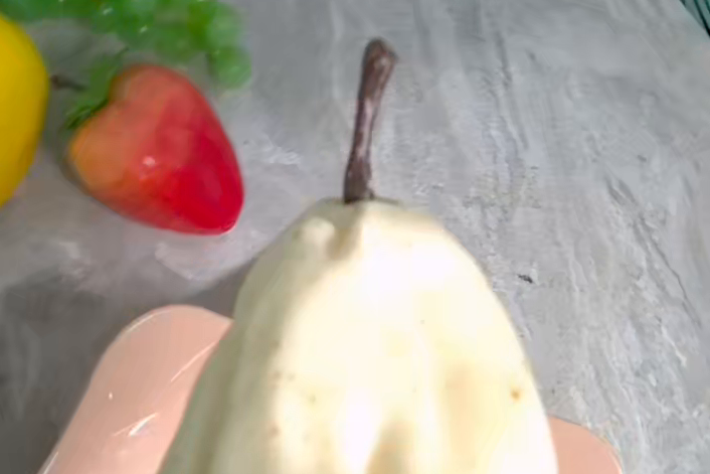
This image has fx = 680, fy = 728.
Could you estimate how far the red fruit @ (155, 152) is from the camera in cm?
26.0 centimetres.

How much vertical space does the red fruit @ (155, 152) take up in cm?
4.9 centimetres.

